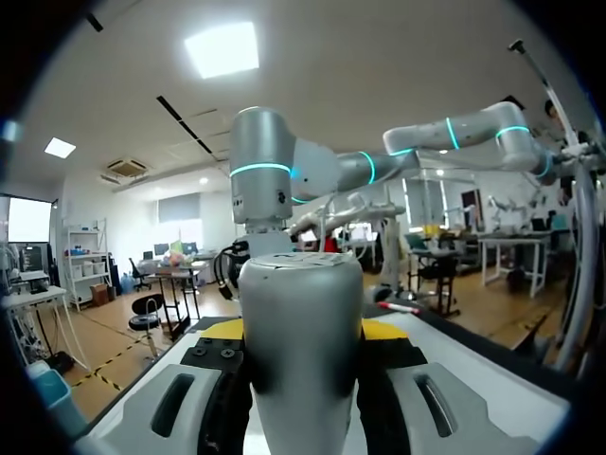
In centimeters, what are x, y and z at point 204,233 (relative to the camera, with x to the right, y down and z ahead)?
(-243.9, -2.0, 432.8)

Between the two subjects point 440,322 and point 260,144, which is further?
point 440,322

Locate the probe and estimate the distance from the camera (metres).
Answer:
(300, 341), 0.065 metres

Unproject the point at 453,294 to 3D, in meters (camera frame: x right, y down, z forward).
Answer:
(2.010, 0.828, 2.156)

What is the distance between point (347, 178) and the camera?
1.541 ft

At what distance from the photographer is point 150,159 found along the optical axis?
2.639 meters

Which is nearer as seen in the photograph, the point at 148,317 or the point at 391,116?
the point at 148,317

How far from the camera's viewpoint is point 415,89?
1.721 m

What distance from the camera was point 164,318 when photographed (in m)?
1.816

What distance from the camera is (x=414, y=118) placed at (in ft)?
7.895

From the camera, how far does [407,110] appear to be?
221.8 cm

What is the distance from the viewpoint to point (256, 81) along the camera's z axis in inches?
63.61

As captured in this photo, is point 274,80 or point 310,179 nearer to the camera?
point 310,179

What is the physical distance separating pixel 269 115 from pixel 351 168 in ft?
0.842

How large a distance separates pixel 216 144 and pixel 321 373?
11.666 ft

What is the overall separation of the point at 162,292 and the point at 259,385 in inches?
80.57

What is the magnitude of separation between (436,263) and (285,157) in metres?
2.373

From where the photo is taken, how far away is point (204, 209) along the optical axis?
4.353 metres
